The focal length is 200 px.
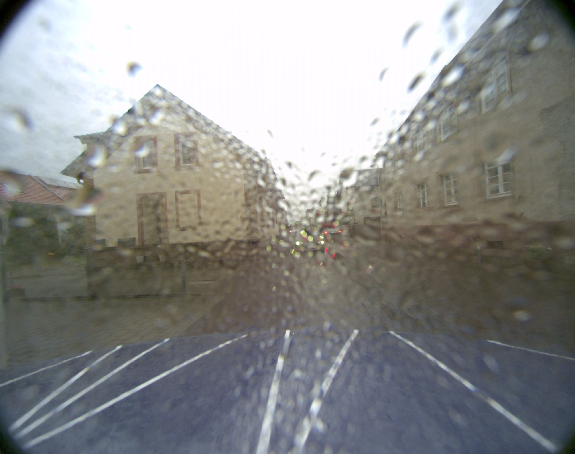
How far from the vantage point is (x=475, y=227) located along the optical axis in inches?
291

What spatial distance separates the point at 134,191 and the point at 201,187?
3600mm

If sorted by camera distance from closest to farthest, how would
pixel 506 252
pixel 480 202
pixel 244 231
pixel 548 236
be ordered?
pixel 548 236 → pixel 506 252 → pixel 480 202 → pixel 244 231

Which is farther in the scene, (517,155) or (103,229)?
(103,229)

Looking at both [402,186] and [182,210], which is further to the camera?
[402,186]

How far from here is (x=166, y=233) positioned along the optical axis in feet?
34.5

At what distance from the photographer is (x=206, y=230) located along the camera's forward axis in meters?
10.4

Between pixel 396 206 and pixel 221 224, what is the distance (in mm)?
11712

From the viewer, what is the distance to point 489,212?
6865 millimetres

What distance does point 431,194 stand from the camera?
1002 centimetres

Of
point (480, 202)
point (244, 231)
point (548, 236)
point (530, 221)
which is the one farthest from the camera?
point (244, 231)

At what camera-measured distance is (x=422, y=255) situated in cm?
929

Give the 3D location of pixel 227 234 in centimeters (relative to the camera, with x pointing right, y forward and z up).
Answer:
(-310, 1034, -29)

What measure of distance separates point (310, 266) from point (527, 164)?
23.8ft

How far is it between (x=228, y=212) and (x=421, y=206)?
413 inches

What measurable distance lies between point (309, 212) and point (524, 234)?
7373cm

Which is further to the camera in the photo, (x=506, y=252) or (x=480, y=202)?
(x=480, y=202)

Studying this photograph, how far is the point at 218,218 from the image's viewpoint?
10359 mm

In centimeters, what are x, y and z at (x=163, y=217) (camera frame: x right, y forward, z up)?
(-748, 1206, 70)

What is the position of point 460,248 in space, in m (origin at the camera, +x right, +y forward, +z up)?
(7.02, 8.22, -0.78)

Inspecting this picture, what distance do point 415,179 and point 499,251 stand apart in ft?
19.2

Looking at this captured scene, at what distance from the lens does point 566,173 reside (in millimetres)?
4789

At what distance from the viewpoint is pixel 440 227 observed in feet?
30.7
